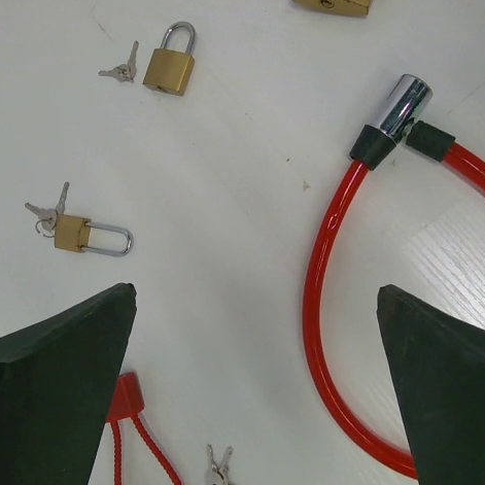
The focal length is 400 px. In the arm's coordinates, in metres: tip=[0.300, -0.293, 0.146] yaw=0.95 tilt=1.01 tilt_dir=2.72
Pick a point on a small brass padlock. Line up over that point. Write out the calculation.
Small brass padlock: at (171, 67)
Spot straight below the gripper: (314, 290)
Offset right in the image ≈ -0.111 m
Offset up in the image ≈ 0.176 m
Image right, in the arm's axes = (cos(yaw), sin(yaw)) = (cos(0.95), sin(0.95)) = (0.582, 0.813)
Image up, in the arm's axes = (-sin(yaw), cos(yaw)) = (-0.813, 0.582)
Move = offset right · image right + offset up · image up = -0.111 · (0.582, 0.813) + 0.176 · (-0.813, 0.582) = (-0.208, 0.012) m
Goal = tip + move = (0.300, -0.293) + (-0.208, 0.012) = (0.092, -0.281) m
Distance to move = √((-0.208)² + 0.012²) = 0.208 m
Lined up to begin with (within 0.02 m)? 0.208 ≥ 0.02, so no
